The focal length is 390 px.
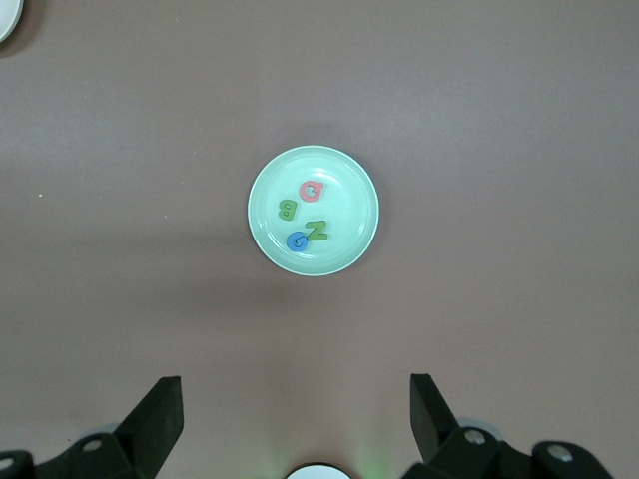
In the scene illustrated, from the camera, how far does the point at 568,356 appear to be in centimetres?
63.7

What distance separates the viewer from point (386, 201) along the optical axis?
1.975ft

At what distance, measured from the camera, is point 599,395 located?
0.648 m

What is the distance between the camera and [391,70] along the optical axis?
0.568 m

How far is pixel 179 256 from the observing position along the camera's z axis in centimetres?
62.9

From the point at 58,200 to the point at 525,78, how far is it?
74.9 cm

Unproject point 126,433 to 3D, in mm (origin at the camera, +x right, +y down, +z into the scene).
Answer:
(-58, 57, 113)

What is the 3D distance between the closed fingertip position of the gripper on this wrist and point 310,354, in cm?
50.6

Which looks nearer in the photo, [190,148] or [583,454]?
[583,454]

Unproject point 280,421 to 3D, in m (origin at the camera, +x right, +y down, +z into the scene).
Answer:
(-0.073, 0.318, 0.677)

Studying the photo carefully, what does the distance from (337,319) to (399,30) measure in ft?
1.485

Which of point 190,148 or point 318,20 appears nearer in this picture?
point 318,20

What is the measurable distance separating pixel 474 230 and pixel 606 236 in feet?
0.677

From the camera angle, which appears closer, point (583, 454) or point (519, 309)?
point (583, 454)

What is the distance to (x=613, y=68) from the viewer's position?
55.6 centimetres

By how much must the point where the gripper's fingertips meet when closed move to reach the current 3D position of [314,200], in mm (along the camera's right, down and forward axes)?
(-1, -124, 438)

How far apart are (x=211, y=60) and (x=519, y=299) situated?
0.610 metres

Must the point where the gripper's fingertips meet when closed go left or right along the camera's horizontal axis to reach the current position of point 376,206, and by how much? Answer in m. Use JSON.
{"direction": "right", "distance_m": 0.093}

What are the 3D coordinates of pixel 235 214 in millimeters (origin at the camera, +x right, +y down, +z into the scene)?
(-137, -43, 613)

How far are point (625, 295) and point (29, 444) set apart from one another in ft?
3.500

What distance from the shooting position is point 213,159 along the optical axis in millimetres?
599

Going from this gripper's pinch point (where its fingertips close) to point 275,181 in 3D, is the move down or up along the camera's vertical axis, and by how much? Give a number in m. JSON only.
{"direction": "up", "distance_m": 0.152}

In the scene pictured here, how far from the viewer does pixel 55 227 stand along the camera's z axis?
0.628 meters

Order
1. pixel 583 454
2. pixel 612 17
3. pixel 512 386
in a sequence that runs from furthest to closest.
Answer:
pixel 512 386
pixel 612 17
pixel 583 454

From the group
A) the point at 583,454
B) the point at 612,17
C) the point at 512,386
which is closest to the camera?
the point at 583,454

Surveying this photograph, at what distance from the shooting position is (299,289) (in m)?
0.632
